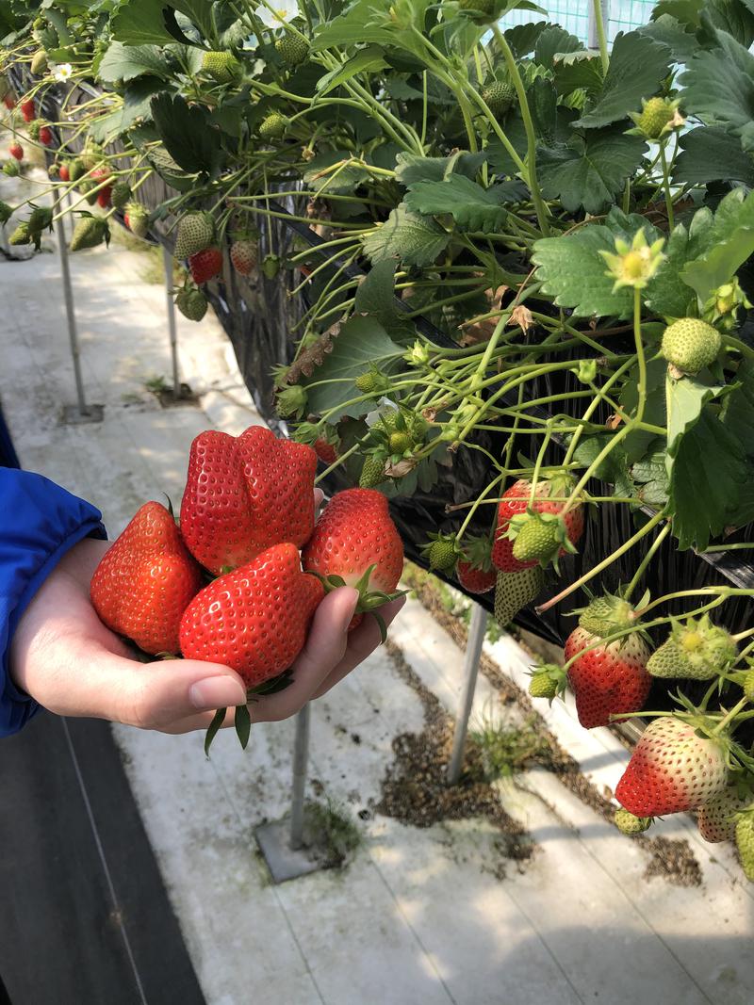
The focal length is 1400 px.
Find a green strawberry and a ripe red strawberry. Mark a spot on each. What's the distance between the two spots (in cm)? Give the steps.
Green strawberry: pixel (693, 651), depth ≈ 46.9 cm
Ripe red strawberry: pixel (146, 581), depth ≈ 53.6 cm
Gap in the image plane ≈ 19.5 cm
Depth gap = 53.6 − 46.9 = 6.7 cm
Total distance = √(gap in the image plane² + depth gap²) = √(19.5² + 6.7²) = 20.6 cm
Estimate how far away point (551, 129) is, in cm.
56.9
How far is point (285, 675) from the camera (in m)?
0.535
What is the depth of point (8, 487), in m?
0.613
